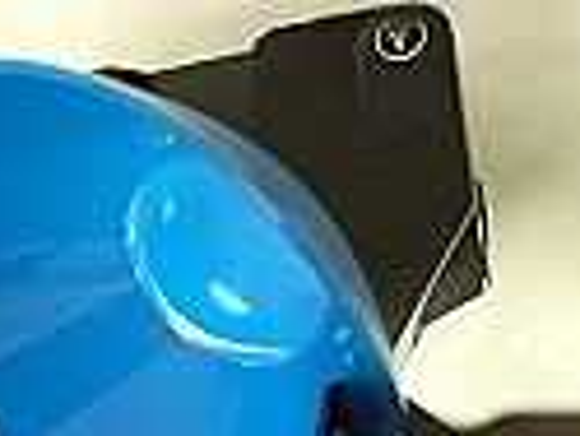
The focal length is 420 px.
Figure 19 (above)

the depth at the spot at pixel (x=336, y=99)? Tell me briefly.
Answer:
Depth: 0.451 m.
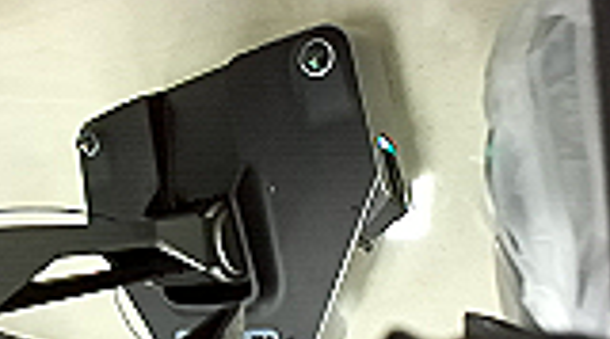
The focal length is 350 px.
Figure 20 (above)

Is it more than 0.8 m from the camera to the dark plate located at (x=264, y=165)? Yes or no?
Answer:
no
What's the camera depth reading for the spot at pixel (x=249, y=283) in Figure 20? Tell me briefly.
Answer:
The spot at pixel (x=249, y=283) in Figure 20 sits about 0.560 m away.
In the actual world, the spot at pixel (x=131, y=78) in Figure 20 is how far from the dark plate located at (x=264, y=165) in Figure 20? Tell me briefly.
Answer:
roughly 0.712 m
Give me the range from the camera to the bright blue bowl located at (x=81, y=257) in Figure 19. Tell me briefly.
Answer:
Approximately 0.183 m.
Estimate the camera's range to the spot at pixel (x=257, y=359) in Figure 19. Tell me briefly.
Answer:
It's about 0.183 m away.
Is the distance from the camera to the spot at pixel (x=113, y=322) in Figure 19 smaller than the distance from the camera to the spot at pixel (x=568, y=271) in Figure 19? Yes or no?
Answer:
yes
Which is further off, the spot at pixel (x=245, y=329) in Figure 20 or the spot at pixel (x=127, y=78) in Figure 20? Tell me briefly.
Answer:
That would be the spot at pixel (x=127, y=78) in Figure 20.
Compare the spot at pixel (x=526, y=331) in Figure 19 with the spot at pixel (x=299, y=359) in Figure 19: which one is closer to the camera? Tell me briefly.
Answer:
The nearer one is the spot at pixel (x=299, y=359) in Figure 19.
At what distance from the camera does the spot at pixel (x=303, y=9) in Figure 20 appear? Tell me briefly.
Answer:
Somewhere near 0.808 m.
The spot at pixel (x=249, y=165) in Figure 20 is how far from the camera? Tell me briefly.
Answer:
The camera is 0.570 m from the spot at pixel (x=249, y=165) in Figure 20.
